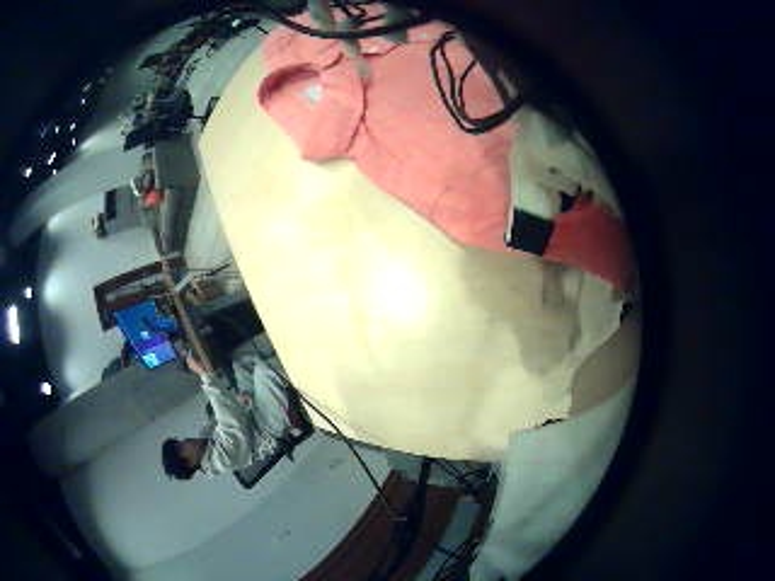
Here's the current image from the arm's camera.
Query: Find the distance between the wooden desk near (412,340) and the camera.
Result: 6.6 in.
